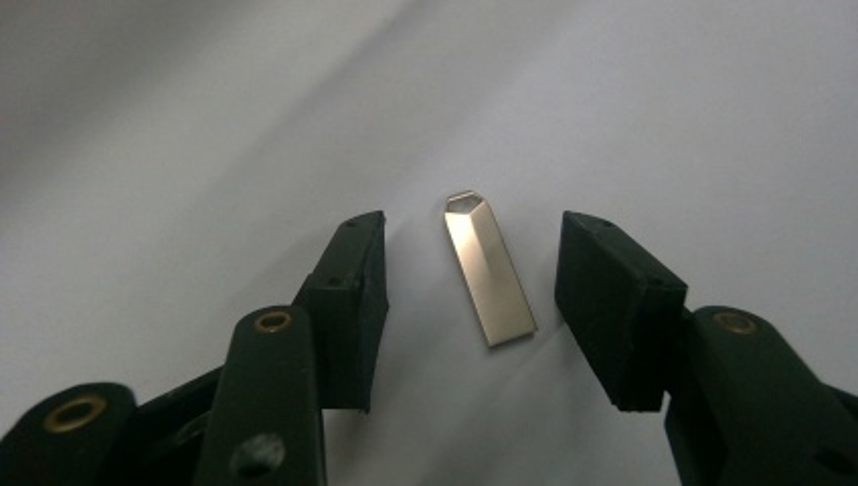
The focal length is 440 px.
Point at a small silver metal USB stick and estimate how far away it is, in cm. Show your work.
Position in the image: (488, 268)
Edges: (461, 192), (513, 340)
Size in the image = sqrt((513 - 461)**2 + (340 - 192)**2) = 157 px
True size ~ 3.9 cm
Depth = focal length * true size / size in the image = 440 * 3.9 / 157 = 10.9 cm
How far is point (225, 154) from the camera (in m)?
0.121
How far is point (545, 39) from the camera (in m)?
0.135
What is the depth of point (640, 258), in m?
0.075
